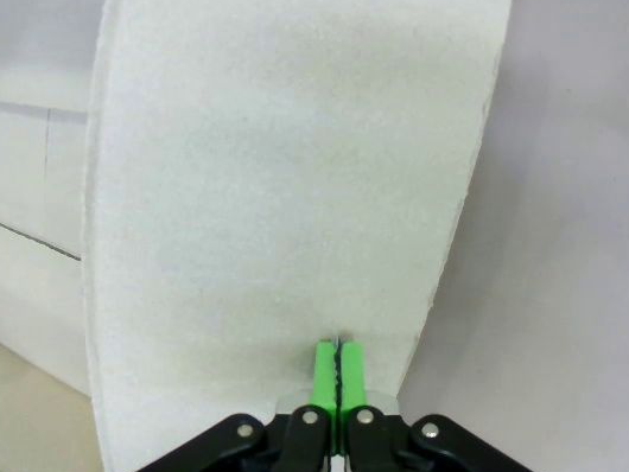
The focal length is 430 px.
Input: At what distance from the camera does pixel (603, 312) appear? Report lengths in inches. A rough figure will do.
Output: 7 in
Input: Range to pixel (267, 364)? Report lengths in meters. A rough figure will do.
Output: 0.14 m
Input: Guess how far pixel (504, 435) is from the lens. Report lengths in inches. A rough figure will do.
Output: 9 in
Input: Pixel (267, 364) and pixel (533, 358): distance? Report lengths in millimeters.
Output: 153 mm
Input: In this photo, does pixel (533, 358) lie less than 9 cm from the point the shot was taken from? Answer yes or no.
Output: No
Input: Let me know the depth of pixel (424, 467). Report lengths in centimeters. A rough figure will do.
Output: 9 cm
